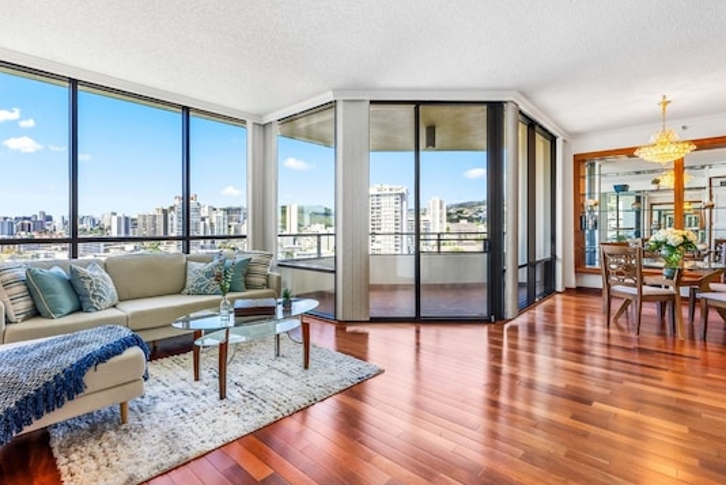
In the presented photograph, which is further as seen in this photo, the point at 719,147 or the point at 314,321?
the point at 719,147

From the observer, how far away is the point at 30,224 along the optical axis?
3508 mm

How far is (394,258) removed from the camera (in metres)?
4.77

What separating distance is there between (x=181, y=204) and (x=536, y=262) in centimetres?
527

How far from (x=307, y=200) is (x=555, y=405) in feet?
12.2

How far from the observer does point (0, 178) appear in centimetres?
339

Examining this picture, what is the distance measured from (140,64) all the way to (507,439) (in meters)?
4.42

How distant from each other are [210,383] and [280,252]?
117 inches

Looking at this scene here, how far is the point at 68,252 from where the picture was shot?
3.75m

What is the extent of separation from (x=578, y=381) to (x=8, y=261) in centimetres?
498

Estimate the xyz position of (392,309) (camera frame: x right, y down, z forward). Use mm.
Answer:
(353, 848, 4829)

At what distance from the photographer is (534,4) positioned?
2685mm

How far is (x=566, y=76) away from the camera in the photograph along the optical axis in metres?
4.10

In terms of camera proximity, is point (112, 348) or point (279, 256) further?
point (279, 256)

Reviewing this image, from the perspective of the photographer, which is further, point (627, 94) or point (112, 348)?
point (627, 94)

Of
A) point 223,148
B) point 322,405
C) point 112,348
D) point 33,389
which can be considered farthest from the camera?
point 223,148

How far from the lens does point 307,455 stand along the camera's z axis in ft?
6.34

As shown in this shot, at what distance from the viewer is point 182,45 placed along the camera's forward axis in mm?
3156

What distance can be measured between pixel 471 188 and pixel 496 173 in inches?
13.6

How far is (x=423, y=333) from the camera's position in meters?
4.13

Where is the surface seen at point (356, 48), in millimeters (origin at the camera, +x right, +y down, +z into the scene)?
(-67, -1758, 3271)

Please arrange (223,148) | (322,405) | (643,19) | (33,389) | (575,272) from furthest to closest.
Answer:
(575,272) → (223,148) → (643,19) → (322,405) → (33,389)

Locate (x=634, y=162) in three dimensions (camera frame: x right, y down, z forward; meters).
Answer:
(4.63, -1.40, 6.67)
